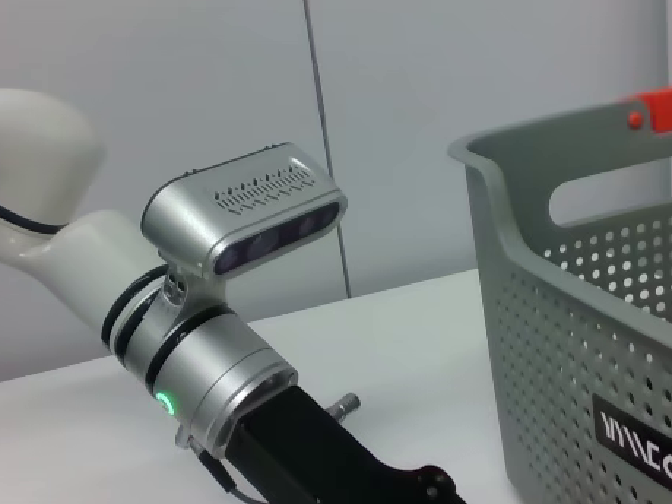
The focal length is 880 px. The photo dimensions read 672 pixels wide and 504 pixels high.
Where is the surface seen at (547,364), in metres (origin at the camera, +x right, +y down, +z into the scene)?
(0.094, 0.050, 0.398)

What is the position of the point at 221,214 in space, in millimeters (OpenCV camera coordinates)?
(-53, -17, 404)

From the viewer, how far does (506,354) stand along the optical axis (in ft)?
1.461

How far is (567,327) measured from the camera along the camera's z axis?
36.8 cm

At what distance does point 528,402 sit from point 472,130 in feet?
1.468

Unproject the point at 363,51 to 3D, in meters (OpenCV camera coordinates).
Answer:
(0.024, -0.178, 0.790)

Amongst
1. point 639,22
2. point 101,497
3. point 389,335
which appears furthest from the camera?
point 639,22

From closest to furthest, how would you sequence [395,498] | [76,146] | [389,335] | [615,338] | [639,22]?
[615,338]
[395,498]
[76,146]
[389,335]
[639,22]

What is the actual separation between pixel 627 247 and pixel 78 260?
31.4 centimetres

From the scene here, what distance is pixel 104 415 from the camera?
26.29 inches

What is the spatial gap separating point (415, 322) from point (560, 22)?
0.312 m

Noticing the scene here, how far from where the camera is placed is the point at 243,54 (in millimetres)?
767

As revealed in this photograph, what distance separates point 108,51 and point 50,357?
0.924 feet

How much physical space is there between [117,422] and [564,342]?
38.8 cm

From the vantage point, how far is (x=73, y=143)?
48.4 centimetres

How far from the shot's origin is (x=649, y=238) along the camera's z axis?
52.7cm

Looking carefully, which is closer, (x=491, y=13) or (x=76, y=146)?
(x=76, y=146)

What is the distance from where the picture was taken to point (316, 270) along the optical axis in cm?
84.3

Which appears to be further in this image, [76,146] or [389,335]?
[389,335]

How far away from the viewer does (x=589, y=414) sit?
1.209 ft

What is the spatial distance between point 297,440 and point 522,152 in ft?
0.646

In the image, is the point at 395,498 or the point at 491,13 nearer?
the point at 395,498

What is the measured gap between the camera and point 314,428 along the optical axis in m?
0.429
